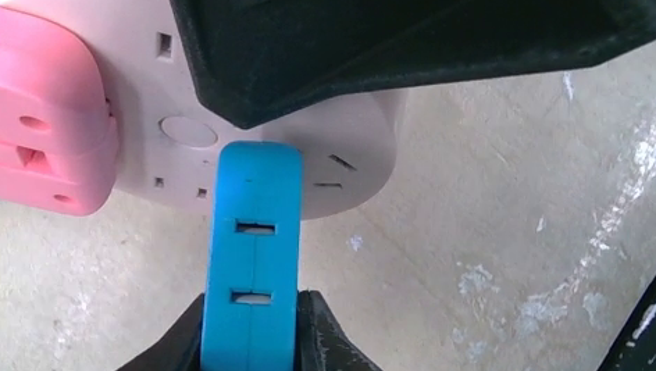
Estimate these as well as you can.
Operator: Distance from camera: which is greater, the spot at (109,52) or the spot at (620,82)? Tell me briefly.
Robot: My answer is the spot at (620,82).
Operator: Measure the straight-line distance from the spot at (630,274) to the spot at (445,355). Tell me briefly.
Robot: I get 71 millimetres.
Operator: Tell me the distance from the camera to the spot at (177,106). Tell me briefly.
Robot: The spot at (177,106) sits about 122 millimetres away.
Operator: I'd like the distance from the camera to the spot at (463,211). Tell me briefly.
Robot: It's roughly 223 millimetres from the lens.
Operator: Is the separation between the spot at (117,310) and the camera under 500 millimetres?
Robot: yep
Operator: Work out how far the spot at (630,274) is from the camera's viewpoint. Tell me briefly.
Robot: Around 216 millimetres.
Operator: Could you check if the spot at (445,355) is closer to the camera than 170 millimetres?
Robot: nope
